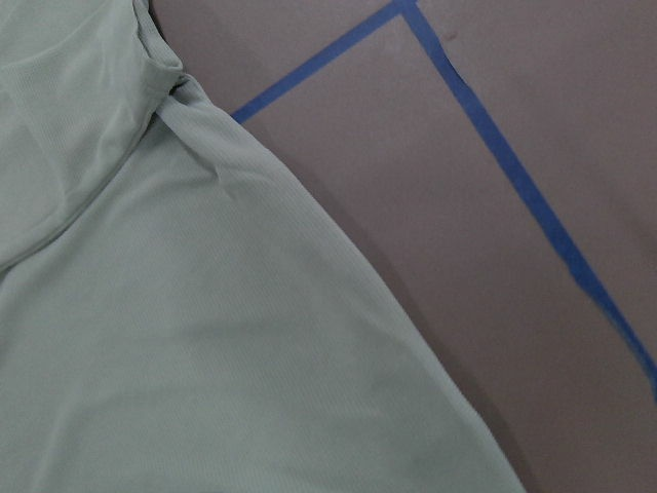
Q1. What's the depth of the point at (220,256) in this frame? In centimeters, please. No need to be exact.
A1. Approximately 30 centimeters

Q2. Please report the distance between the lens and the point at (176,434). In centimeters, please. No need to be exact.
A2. Approximately 30 centimeters

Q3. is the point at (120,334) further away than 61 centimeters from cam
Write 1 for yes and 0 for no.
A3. 0

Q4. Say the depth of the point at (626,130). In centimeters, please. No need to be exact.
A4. Approximately 24 centimeters

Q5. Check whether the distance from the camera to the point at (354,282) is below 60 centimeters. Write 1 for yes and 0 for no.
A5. 1

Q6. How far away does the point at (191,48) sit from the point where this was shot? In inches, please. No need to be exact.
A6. Approximately 13 inches

